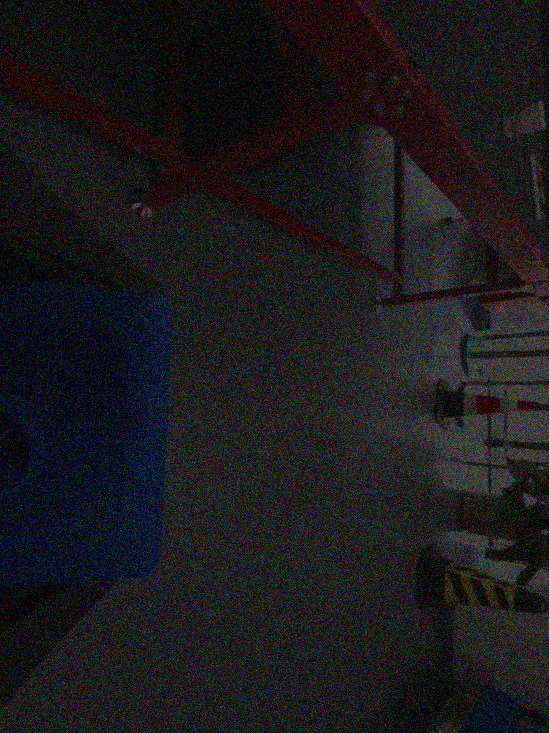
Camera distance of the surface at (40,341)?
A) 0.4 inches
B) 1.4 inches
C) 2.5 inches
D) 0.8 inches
C)
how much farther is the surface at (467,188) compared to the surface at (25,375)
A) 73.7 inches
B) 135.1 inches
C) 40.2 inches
C)
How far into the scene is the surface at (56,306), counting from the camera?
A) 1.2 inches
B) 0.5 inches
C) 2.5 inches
C)
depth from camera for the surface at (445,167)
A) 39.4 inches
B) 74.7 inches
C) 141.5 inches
A)
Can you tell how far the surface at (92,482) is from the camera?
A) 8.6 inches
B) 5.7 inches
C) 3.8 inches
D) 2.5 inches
D)
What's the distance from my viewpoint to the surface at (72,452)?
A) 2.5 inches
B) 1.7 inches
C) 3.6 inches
A)
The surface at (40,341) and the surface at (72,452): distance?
0.6 inches
